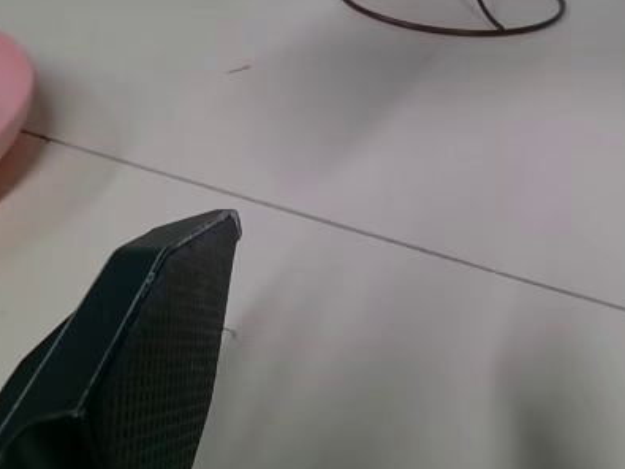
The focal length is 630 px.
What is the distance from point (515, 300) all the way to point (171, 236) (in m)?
0.150

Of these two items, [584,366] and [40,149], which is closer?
[584,366]

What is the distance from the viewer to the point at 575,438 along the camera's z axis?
0.164 m

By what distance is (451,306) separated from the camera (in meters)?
0.204

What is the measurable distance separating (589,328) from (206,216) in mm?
147

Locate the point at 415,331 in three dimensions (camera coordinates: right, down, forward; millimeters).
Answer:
(32, 30, 195)

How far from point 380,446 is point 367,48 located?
26.1 cm

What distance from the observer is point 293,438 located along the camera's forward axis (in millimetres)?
165

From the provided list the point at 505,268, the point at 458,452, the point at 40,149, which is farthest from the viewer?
the point at 40,149

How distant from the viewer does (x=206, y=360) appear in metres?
0.089

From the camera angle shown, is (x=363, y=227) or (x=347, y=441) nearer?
(x=347, y=441)

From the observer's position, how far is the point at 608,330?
19.5cm

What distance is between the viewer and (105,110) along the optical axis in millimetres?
296

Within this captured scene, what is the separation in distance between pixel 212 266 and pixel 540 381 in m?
0.125

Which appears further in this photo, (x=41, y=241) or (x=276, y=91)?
(x=276, y=91)

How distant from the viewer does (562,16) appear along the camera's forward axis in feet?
1.343

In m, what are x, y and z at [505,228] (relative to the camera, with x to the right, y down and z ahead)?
(0.074, -0.002, 0.235)

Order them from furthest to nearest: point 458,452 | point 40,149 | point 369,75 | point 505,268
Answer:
point 369,75 > point 40,149 > point 505,268 > point 458,452

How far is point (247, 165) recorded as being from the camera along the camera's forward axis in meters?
0.266

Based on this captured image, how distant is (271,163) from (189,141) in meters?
0.040

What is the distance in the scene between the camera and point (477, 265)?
22.0cm

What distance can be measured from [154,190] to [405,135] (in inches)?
4.55

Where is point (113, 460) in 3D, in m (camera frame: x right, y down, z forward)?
(-0.019, 0.022, 0.064)
